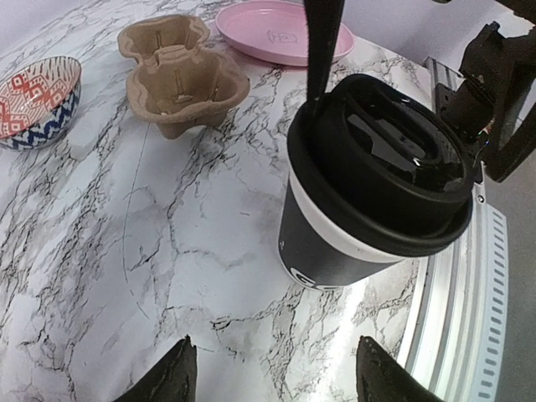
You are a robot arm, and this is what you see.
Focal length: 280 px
Does the cardboard cup carrier miss out on being the more distant of it and the coffee from the lens?
no
Within the frame, could more equal-width items be lined up side by side to the right of the coffee than to its left?
no
If I tell someone to run a cable straight from the camera to one object, which needs more cable, the cardboard cup carrier or the coffee?
the cardboard cup carrier
Which direction, left or right, do you sweep the cardboard cup carrier to get it farther from the gripper, as the camera sees it?
left
Starting a slow downward pan at the top of the picture, which would a viewer see before the other: the coffee or the cardboard cup carrier?
the cardboard cup carrier
In a mirrored copy of the camera image, which side of the cardboard cup carrier would the coffee appear on: right or left?
left
